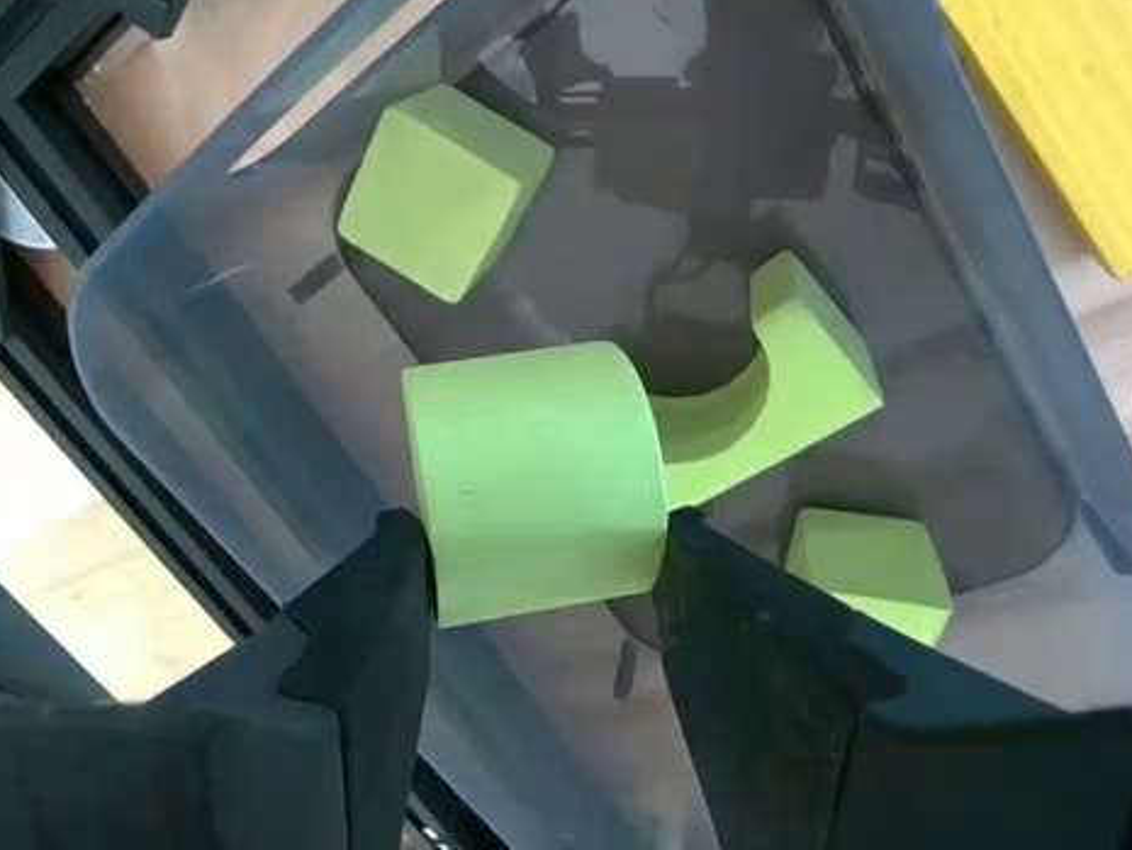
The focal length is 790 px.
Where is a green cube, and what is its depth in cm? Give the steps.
Pixel: (439, 193)
Edges: (391, 268), (487, 107)
Size in pixels = sqrt((487 - 391)^2 + (268 - 107)^2) = 187 px
Real size: about 3.8 cm
Depth = focal length * real size / size in pixels = 790 * 3.8 / 187 = 16.1 cm
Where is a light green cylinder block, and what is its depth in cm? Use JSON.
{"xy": [529, 481], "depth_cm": 9.5}
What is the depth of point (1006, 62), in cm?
13.5
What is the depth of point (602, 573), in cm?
9.8
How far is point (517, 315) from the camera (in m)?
0.196
